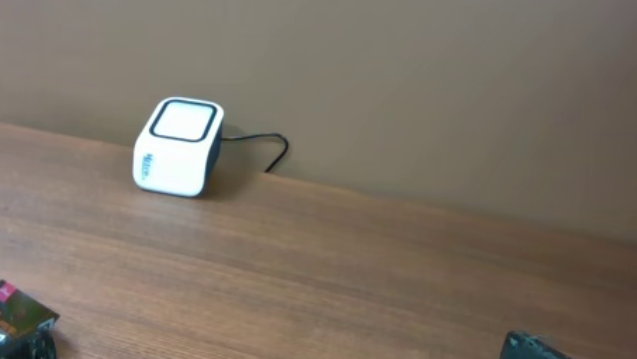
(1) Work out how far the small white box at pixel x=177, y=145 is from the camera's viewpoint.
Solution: approximately 530 millimeters
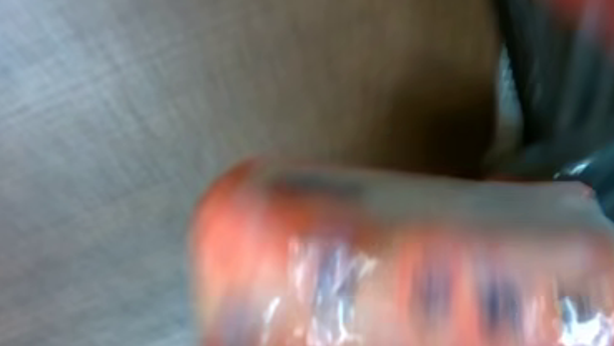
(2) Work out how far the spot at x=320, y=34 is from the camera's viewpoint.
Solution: approximately 109 millimeters
